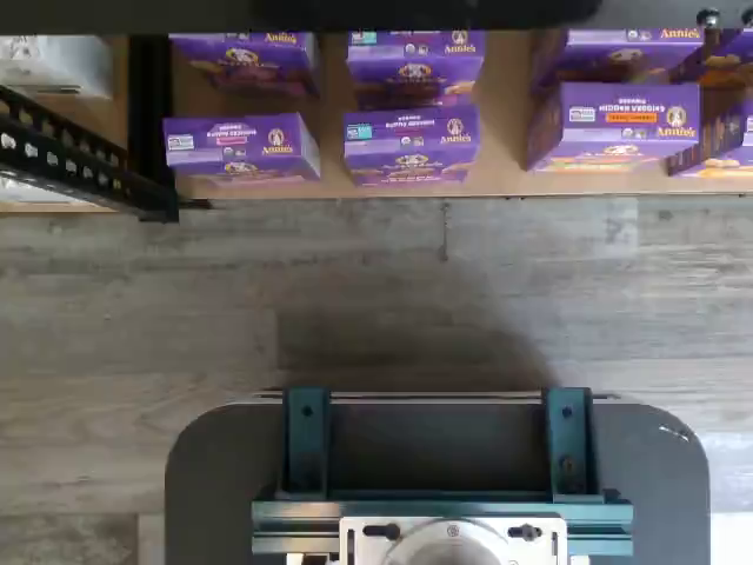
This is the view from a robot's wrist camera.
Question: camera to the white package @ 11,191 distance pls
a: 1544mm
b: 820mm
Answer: b

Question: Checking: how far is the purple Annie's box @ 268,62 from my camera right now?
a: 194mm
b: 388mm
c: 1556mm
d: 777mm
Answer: d

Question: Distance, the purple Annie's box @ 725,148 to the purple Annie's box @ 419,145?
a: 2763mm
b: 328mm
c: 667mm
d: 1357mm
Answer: b

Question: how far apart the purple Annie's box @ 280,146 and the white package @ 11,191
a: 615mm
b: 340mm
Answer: b

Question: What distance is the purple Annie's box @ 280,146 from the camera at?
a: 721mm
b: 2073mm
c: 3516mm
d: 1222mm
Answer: a

